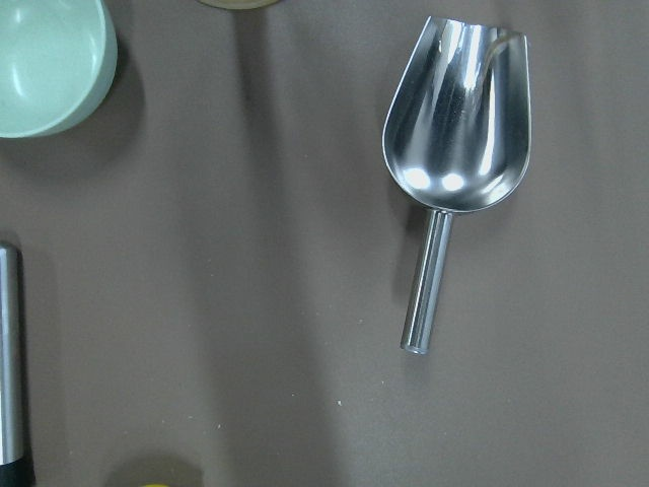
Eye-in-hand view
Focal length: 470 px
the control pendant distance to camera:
can't see any control pendant
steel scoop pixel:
(456, 100)
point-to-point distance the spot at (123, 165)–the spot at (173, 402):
191 mm
